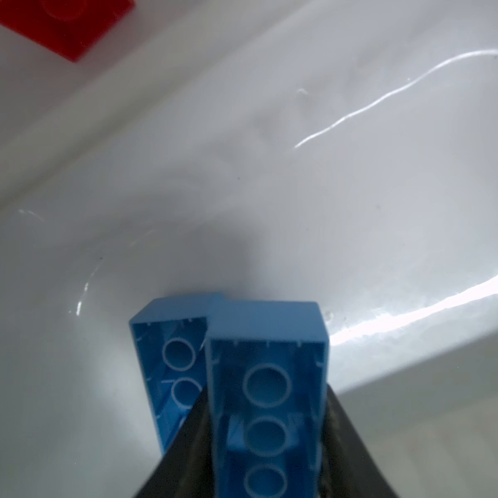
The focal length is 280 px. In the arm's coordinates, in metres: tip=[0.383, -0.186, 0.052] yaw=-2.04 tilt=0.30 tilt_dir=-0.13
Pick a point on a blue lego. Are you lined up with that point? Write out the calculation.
Blue lego: at (267, 341)
Where the gripper would land: (267, 401)
Offset right in the image ~ 0.001 m
Offset up in the image ~ 0.029 m
Image right, in the arm's axes = (cos(yaw), sin(yaw)) = (cos(-2.04), sin(-2.04)) = (-0.452, -0.892)
Image up, in the arm's axes = (-sin(yaw), cos(yaw)) = (0.892, -0.452)
Move = offset right * image right + offset up * image up = 0.001 * (-0.452, -0.892) + 0.029 * (0.892, -0.452) = (0.025, -0.014) m
Goal = tip + move = (0.383, -0.186) + (0.025, -0.014) = (0.408, -0.200) m
Length of the move = sqrt(0.025**2 + (-0.014)**2) = 0.029 m
Lined up (within 0.02 m)? 0.029 >= 0.02, so no
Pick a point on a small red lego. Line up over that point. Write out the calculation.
Small red lego: at (65, 25)
Where the gripper would land: (267, 401)
Offset right in the image ~ -0.068 m
Offset up in the image ~ 0.116 m
Image right, in the arm's axes = (cos(yaw), sin(yaw)) = (cos(-2.04), sin(-2.04)) = (-0.452, -0.892)
Image up, in the arm's axes = (-sin(yaw), cos(yaw)) = (0.892, -0.452)
Move = offset right * image right + offset up * image up = -0.068 * (-0.452, -0.892) + 0.116 * (0.892, -0.452) = (0.134, 0.008) m
Goal = tip + move = (0.383, -0.186) + (0.134, 0.008) = (0.517, -0.178) m
Length of the move = sqrt(0.134**2 + 0.008**2) = 0.134 m
Already lined up (within 0.02 m)? 0.134 >= 0.02, so no
